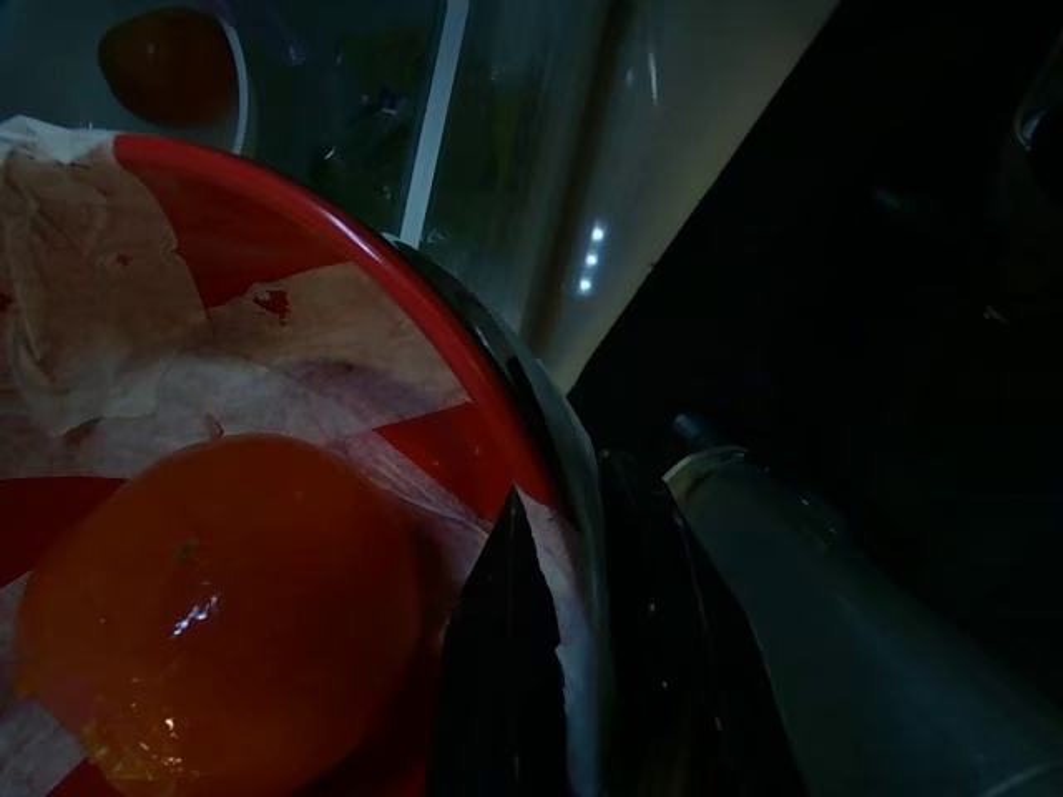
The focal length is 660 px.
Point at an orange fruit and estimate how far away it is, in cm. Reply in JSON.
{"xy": [216, 630], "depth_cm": 9.1}
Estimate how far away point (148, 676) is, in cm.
8.9
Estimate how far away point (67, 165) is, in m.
0.080
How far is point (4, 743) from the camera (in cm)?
12.2
